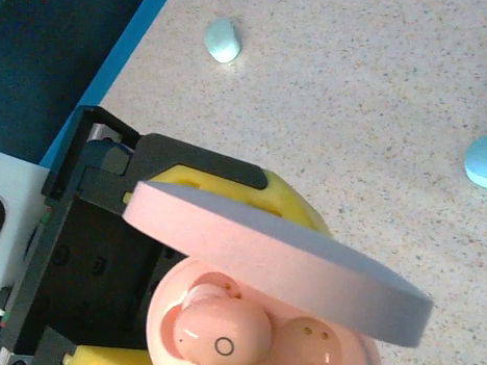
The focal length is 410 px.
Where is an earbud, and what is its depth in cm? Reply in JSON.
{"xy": [223, 332], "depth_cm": 9.1}
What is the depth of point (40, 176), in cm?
15.7
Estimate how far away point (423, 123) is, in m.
0.375
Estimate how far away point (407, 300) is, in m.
0.072
